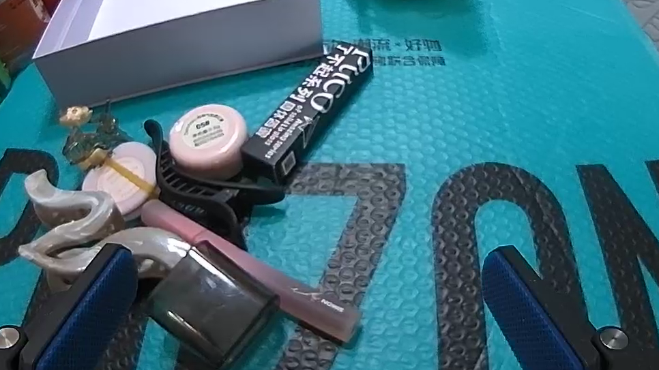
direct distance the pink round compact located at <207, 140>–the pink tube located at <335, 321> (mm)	125
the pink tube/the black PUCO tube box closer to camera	pink tube
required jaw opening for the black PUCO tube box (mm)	30
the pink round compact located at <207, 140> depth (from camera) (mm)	238
